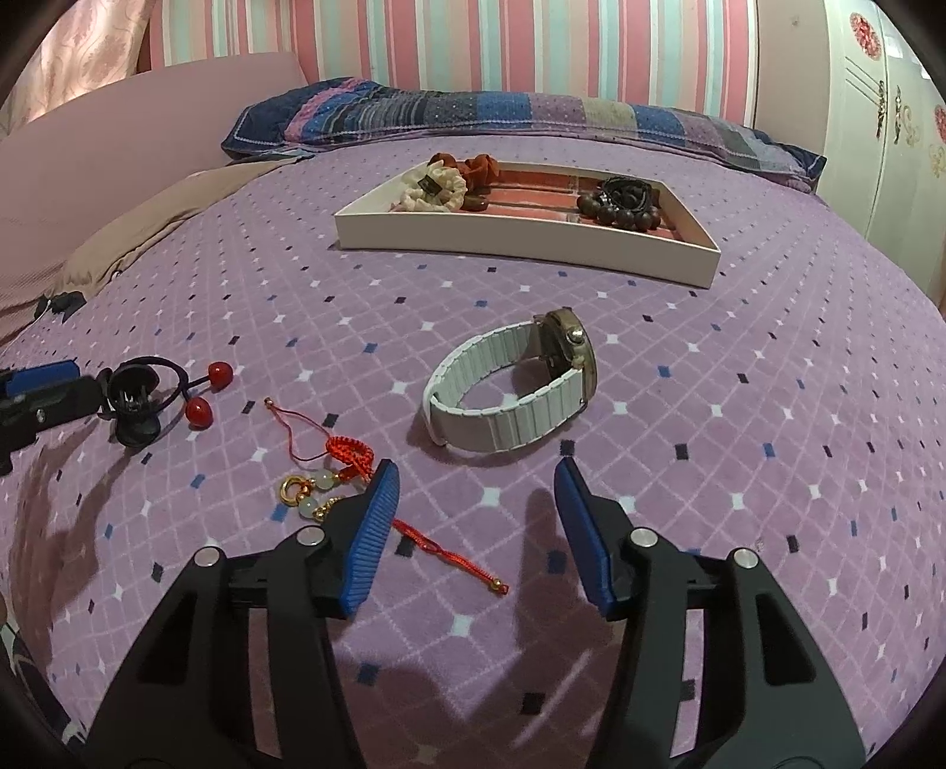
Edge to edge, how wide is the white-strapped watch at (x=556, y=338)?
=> 70 mm
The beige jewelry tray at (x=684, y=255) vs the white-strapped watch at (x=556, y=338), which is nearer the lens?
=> The white-strapped watch
